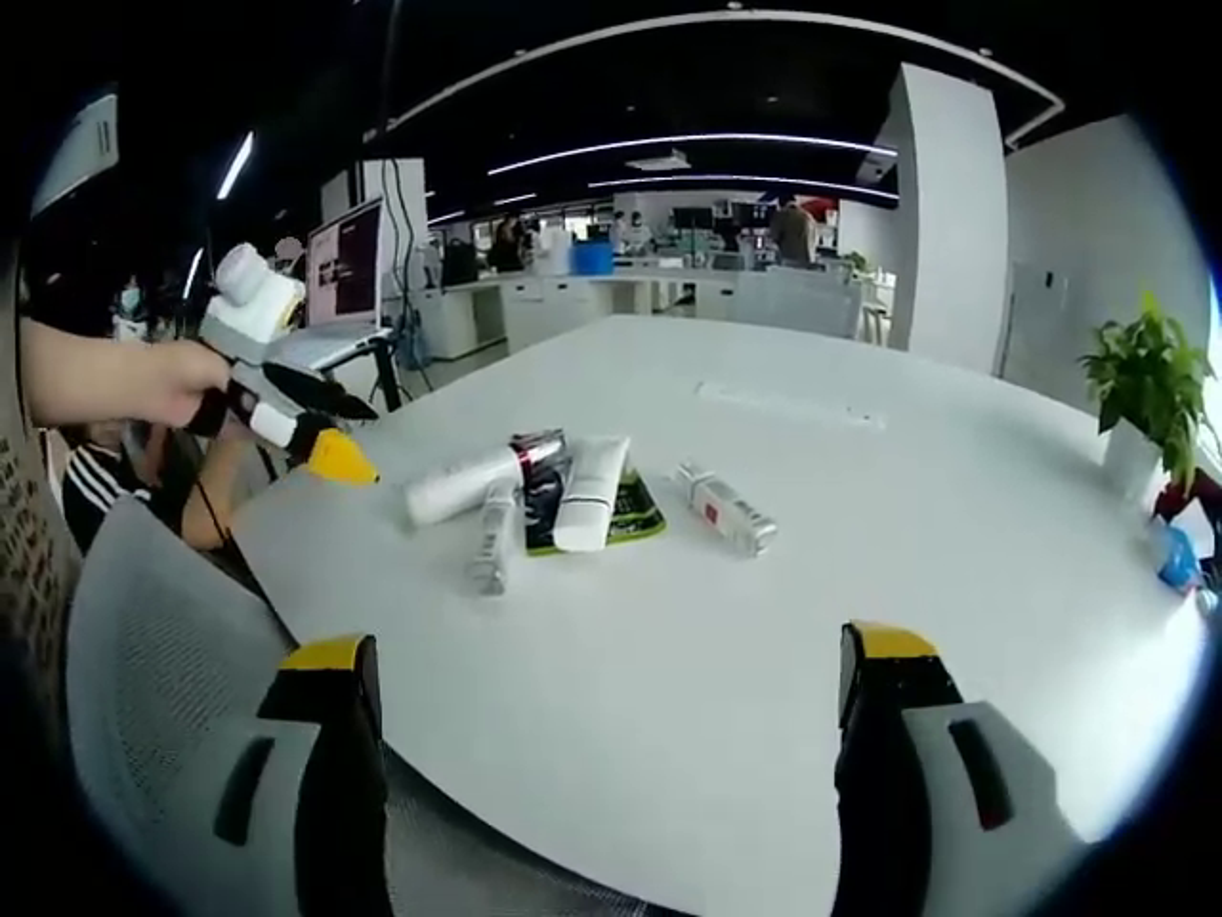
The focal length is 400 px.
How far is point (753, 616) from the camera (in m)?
0.24
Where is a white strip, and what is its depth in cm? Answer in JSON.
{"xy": [766, 180], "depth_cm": 437.1}
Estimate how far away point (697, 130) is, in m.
3.39
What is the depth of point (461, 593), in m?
0.28
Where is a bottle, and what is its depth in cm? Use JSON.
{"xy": [715, 501], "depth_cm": 31.8}
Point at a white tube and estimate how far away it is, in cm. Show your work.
Position in the image: (587, 505)
Endpoints: (565, 487), (615, 499)
Span in the image = √((615 − 565)² + (499 − 487)²) = 51 px
True span ≈ 4.3 cm
Distance from the camera = focal length × true span ÷ span in the image = 400 × 4.3 ÷ 51 = 33.7 cm
